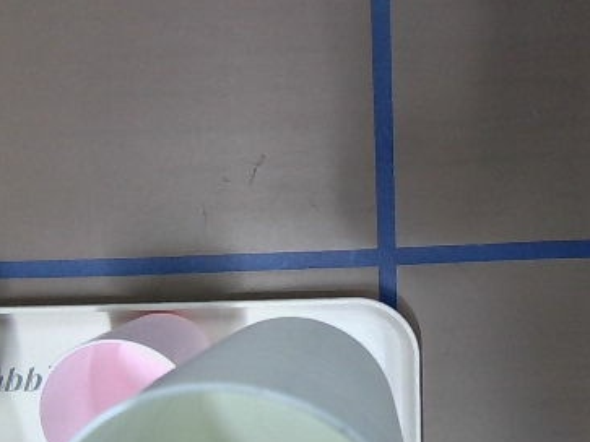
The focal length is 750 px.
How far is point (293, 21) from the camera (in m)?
0.393
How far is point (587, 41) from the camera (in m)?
0.392
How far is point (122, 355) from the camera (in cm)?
41.4
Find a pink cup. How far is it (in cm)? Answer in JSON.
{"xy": [112, 366], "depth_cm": 40.9}
